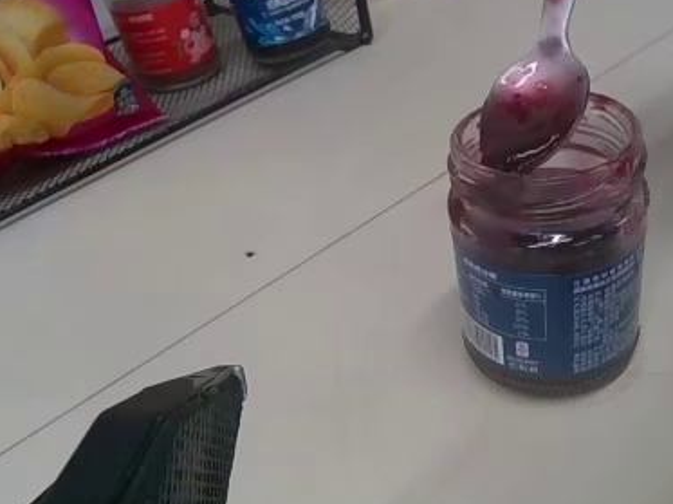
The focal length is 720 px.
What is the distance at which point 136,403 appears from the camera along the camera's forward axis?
0.079 meters

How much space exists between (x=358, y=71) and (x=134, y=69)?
5.87 inches

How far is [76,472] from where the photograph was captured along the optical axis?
2.72 inches

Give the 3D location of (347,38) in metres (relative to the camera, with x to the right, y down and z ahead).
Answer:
(0.009, -0.144, 0.506)

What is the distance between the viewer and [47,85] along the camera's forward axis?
1.298ft

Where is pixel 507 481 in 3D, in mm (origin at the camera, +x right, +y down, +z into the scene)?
(50, 68, 202)

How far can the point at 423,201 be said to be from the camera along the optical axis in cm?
33.4

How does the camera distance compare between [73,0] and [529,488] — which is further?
[73,0]

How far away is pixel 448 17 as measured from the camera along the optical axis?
526mm

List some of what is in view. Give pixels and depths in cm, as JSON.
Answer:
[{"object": "open jar", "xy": [549, 257], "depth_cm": 19.0}, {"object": "spoon", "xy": [542, 62], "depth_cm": 18.7}]

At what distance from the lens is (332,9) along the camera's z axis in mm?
516

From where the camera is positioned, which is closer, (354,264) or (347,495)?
(347,495)

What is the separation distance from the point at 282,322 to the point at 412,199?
0.093 m

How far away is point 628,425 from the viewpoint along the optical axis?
20.8 cm

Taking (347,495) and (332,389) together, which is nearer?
(347,495)

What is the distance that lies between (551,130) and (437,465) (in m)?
0.104

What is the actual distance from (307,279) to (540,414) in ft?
0.398

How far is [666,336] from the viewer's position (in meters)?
0.233
